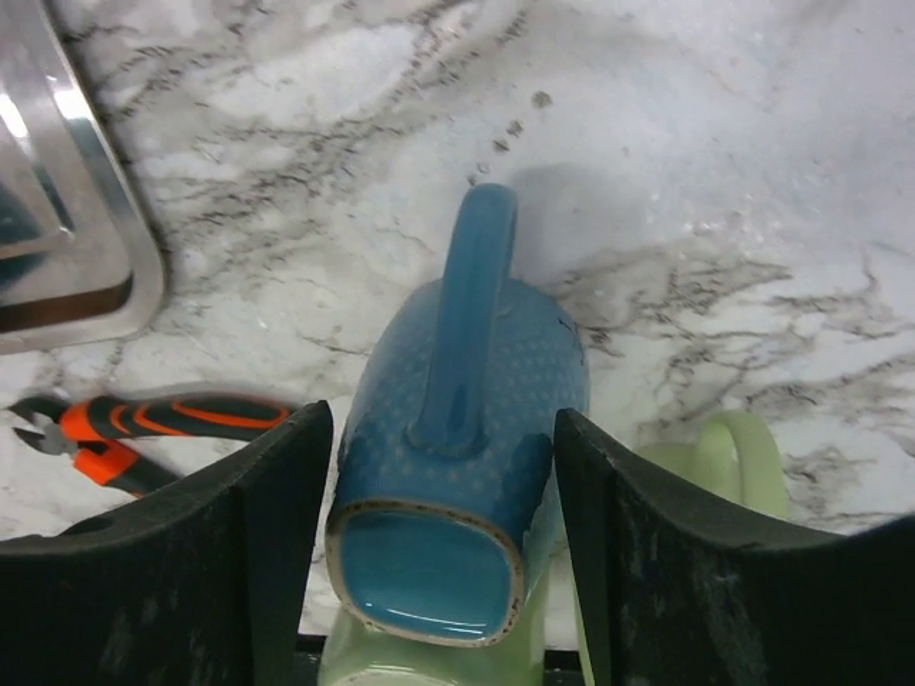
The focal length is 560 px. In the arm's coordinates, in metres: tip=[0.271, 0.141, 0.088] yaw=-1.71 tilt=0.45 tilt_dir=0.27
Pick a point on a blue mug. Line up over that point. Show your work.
Blue mug: pixel (446, 518)
Going straight down, the gripper lands at: (440, 420)
Error right in the picture ≈ 0.008 m
Error up in the picture ≈ -0.007 m
Picture right, in the arm's axes = (cos(yaw), sin(yaw)) = (cos(-1.71), sin(-1.71)) = (-0.139, -0.990)
Picture up, in the arm's axes = (-sin(yaw), cos(yaw)) = (0.990, -0.139)
Move = error right × picture right + error up × picture up = 0.008 × (-0.139, -0.990) + (-0.007) × (0.990, -0.139) = (-0.008, -0.007) m
Target = tip + move = (0.271, 0.141) + (-0.008, -0.007) = (0.263, 0.134) m
Length of the move = √((-0.008)² + (-0.007)²) = 0.011 m
Lined up to begin with (within 0.02 m)? 0.011 < 0.02, so yes
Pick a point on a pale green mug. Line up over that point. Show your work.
Pale green mug: pixel (725, 468)
Going straight down, the gripper lands at: (440, 420)
Error right in the picture ≈ 0.092 m
Error up in the picture ≈ -0.049 m
Picture right, in the arm's axes = (cos(yaw), sin(yaw)) = (cos(-1.71), sin(-1.71)) = (-0.139, -0.990)
Picture up, in the arm's axes = (-sin(yaw), cos(yaw)) = (0.990, -0.139)
Move = error right × picture right + error up × picture up = 0.092 × (-0.139, -0.990) + (-0.049) × (0.990, -0.139) = (-0.061, -0.084) m
Target = tip + move = (0.271, 0.141) + (-0.061, -0.084) = (0.210, 0.057) m
Length of the move = √((-0.061)² + (-0.084)²) = 0.104 m
Lined up to begin with (within 0.02 m)? 0.104 ≥ 0.02, so no
